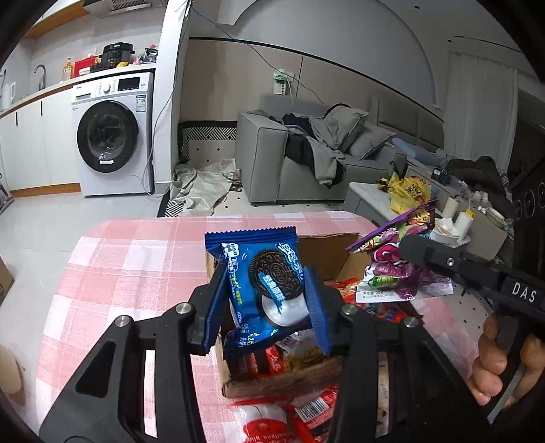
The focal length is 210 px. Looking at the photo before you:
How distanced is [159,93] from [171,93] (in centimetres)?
8.3

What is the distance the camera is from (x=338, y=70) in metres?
1.85

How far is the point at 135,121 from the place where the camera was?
1.06 metres

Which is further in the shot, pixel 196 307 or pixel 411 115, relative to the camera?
pixel 411 115

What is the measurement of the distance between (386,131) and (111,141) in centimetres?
241.9

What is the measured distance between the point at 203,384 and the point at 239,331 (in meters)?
0.16

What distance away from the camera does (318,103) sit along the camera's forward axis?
1.91 m

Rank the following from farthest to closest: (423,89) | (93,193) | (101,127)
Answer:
(423,89)
(93,193)
(101,127)

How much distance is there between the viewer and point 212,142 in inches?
75.26

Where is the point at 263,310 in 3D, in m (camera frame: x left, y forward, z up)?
(0.005, 0.114, -0.051)

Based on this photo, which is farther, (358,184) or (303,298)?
(358,184)

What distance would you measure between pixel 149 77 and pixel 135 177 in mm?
721

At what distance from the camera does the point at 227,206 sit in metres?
1.40

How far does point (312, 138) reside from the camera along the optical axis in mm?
1458

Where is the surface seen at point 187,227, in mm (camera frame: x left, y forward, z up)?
(174, 411, -13)

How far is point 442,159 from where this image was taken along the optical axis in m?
2.29

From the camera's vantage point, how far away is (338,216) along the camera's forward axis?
561 millimetres

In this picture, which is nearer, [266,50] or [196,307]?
[196,307]

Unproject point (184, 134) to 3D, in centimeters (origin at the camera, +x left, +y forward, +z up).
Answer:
(83.2, 176.6, 81.9)

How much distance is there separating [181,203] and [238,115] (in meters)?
1.03

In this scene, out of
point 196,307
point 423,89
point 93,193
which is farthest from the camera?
point 423,89

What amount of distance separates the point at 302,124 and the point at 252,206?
78.3 cm

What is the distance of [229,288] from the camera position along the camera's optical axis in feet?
0.38
